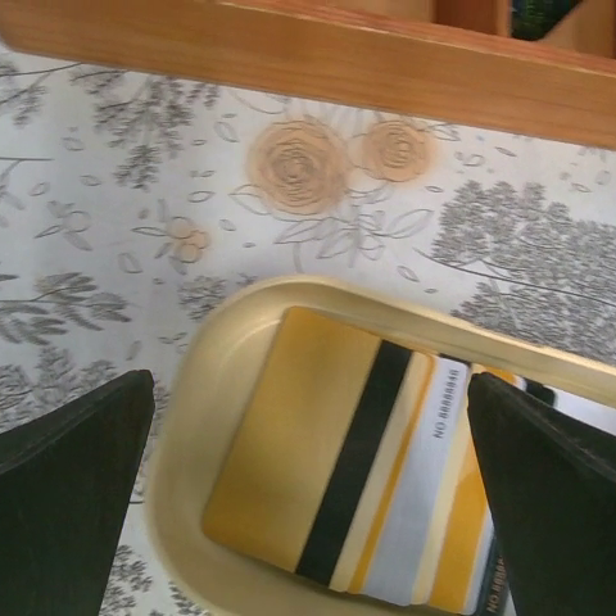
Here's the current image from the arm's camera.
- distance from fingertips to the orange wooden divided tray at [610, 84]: 0.150 m
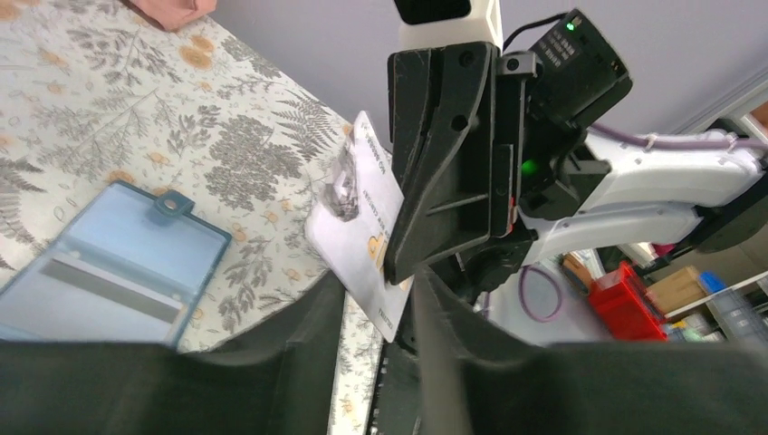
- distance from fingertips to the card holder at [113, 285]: 0.220 m
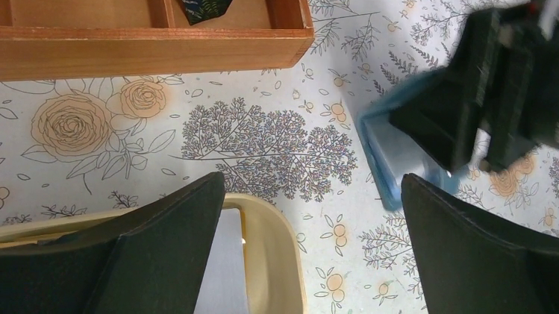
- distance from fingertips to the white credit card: 0.104 m
